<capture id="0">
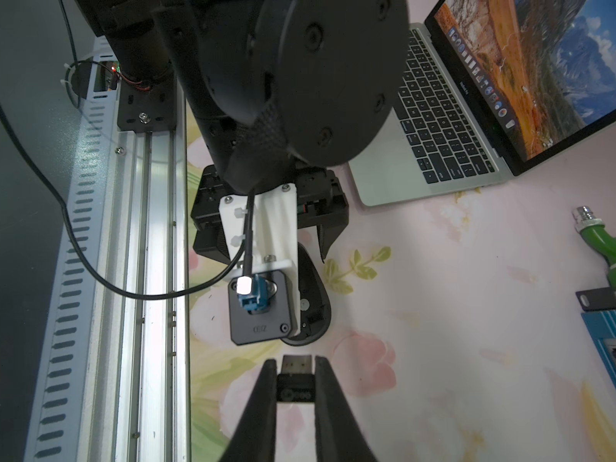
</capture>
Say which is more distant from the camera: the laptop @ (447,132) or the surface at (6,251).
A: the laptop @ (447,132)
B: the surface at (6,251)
A
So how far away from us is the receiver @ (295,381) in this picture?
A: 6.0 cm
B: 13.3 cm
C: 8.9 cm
C
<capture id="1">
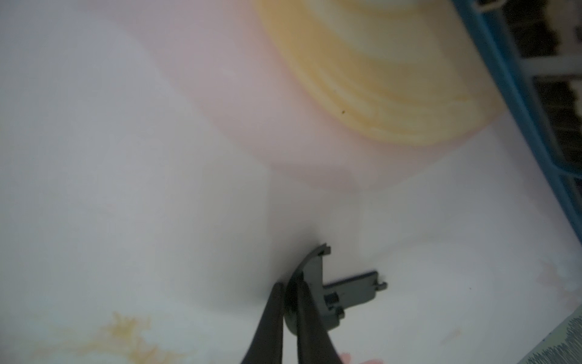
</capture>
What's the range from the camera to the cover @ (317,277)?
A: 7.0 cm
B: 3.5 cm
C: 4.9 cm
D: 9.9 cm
D
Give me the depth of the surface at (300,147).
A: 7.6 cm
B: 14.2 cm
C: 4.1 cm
A
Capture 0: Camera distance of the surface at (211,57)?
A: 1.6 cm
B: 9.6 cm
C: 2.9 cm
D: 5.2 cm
B
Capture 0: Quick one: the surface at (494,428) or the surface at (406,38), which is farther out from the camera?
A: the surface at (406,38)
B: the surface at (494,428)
B
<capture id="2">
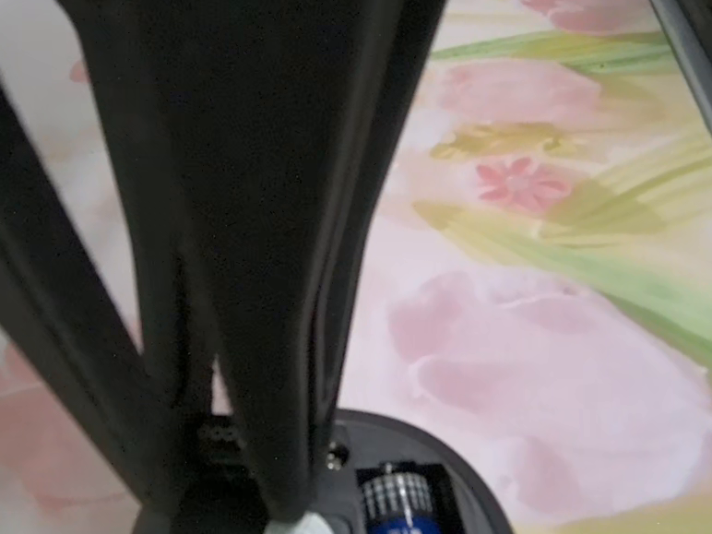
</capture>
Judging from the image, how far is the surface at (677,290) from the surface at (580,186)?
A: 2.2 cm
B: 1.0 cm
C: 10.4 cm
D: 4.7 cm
D
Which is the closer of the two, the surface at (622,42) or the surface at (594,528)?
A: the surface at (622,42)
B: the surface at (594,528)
B
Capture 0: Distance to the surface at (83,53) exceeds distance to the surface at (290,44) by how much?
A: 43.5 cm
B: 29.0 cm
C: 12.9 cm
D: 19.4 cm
B
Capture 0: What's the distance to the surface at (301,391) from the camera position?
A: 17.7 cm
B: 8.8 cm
B
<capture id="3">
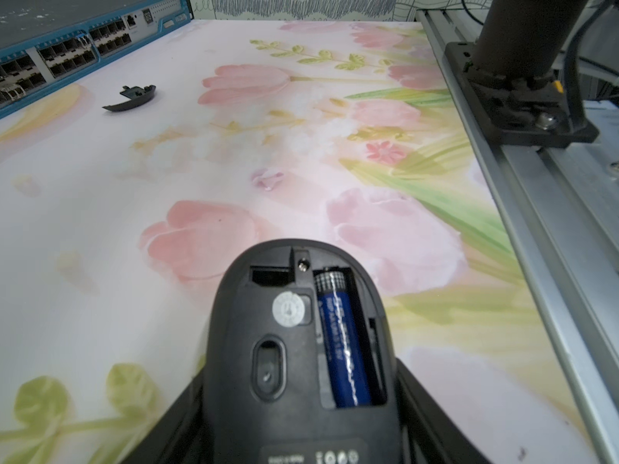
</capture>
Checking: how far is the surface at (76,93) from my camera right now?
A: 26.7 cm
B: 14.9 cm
A
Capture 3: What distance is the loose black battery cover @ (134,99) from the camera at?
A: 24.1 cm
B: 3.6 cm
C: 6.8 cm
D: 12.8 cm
A
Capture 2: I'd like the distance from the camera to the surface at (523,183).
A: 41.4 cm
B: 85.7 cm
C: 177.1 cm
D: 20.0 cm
D
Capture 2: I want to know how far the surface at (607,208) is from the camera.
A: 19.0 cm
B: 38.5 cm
A
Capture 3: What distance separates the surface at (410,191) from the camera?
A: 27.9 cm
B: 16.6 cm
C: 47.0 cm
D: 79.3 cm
B
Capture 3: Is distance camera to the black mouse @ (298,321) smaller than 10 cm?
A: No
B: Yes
B
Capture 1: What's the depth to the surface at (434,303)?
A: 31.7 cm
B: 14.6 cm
B
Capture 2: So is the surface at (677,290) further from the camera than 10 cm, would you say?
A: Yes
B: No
A
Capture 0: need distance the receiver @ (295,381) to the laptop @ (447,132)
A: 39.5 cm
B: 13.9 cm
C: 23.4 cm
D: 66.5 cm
A
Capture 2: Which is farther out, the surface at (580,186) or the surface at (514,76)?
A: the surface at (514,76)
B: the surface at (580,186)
A
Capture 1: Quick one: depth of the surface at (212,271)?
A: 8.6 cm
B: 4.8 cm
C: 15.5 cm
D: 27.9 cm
A
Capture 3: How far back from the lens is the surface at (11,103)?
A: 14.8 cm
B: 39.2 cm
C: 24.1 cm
C
